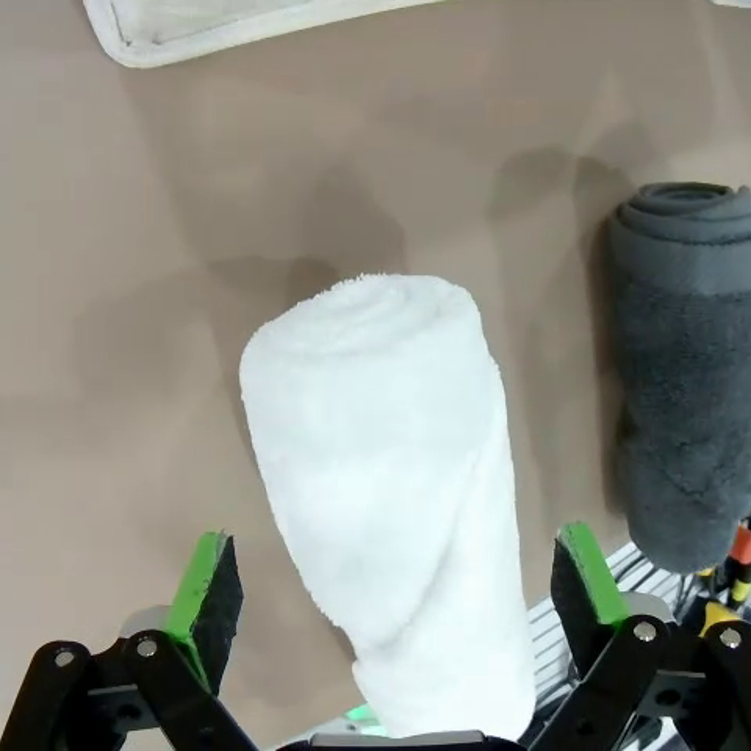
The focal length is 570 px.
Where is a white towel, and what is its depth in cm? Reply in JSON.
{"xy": [376, 445], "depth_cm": 16.6}
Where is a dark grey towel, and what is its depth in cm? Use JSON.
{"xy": [692, 391], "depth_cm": 22.6}
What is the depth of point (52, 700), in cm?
7.3
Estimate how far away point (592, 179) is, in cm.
24.3
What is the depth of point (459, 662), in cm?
19.9
